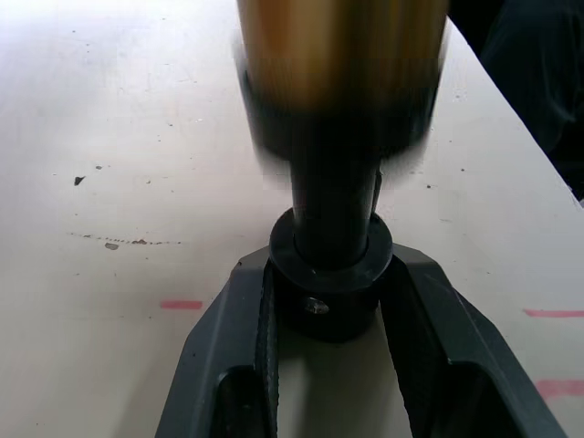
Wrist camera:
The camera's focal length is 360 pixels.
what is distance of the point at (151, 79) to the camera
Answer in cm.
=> Approx. 17.3cm
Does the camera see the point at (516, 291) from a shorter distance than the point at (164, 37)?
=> Yes
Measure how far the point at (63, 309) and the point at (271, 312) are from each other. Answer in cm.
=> Approx. 6.1cm
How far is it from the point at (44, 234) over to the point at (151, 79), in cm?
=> Approx. 9.4cm
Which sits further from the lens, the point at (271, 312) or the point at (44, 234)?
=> The point at (44, 234)
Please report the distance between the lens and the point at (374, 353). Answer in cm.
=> Approx. 8.9cm
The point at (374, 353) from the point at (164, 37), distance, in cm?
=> Approx. 19.5cm
